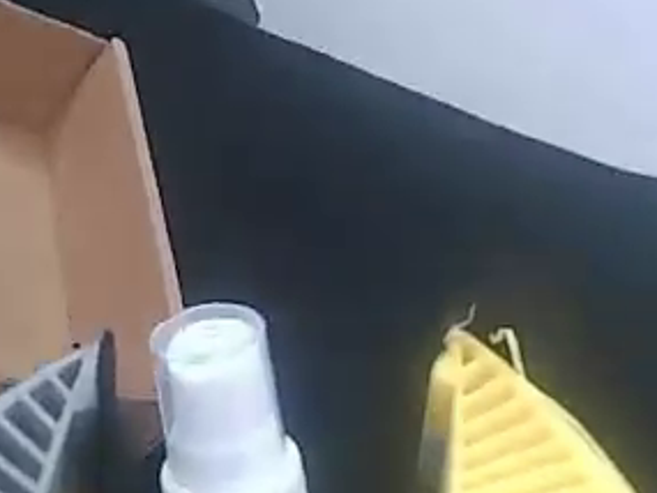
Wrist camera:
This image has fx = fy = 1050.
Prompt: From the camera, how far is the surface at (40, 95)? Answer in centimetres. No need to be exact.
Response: Maybe 40 centimetres.

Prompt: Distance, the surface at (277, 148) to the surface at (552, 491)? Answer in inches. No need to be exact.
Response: The distance is about 17 inches.

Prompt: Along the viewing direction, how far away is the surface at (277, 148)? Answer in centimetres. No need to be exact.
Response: 52 centimetres.

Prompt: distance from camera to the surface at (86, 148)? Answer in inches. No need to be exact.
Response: Looks like 15 inches.

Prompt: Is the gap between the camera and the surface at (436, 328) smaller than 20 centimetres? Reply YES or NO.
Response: NO

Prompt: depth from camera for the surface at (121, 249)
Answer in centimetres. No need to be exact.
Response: The surface at (121, 249) sits about 34 centimetres away.

